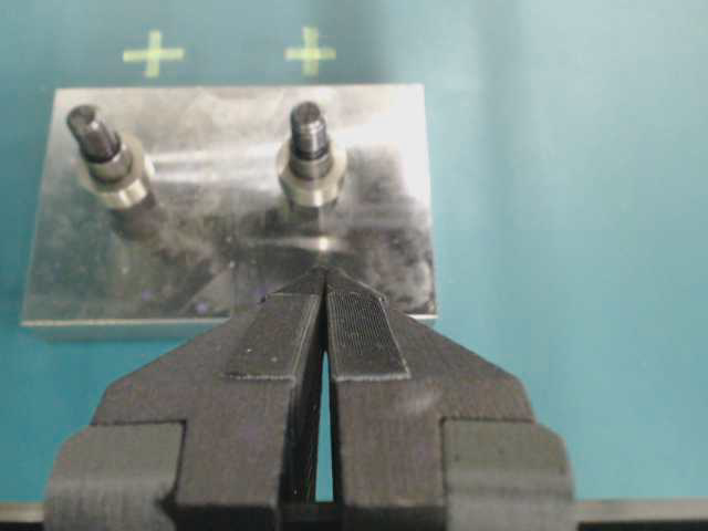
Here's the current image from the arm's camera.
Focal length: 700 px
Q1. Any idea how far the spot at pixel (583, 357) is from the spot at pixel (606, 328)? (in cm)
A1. ~1.6 centimetres

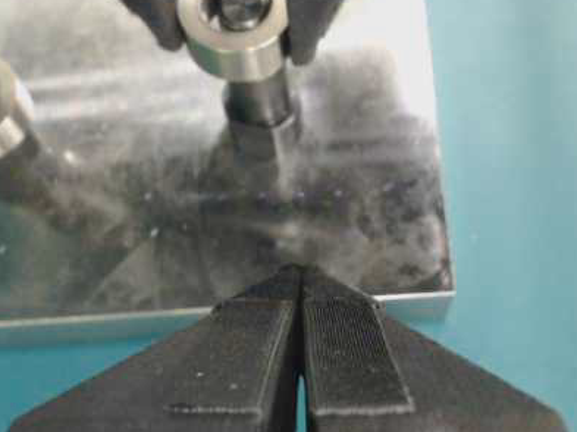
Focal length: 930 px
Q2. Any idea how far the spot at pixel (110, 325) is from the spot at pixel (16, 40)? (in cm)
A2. ~8.5 centimetres

